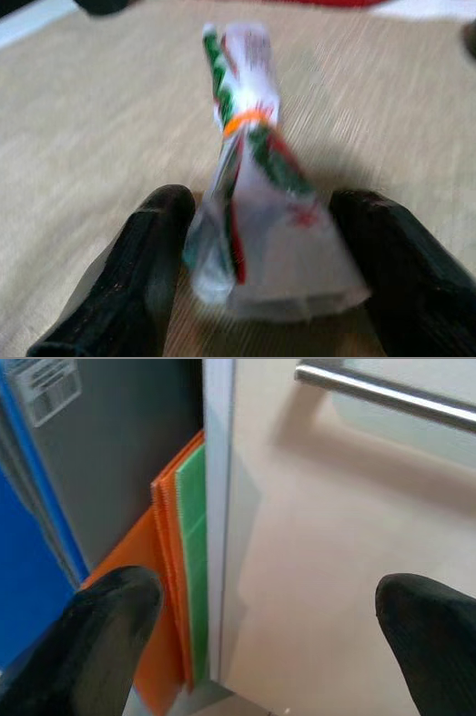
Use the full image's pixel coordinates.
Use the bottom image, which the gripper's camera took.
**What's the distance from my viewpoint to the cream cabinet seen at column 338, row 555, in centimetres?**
27.3 cm

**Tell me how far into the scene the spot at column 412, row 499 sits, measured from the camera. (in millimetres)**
209 mm

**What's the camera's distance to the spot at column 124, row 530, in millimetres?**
286 mm

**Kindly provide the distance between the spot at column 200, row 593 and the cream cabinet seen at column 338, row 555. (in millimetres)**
204 mm

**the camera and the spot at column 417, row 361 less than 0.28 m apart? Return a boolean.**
True

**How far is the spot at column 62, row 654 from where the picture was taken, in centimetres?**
6.0 cm

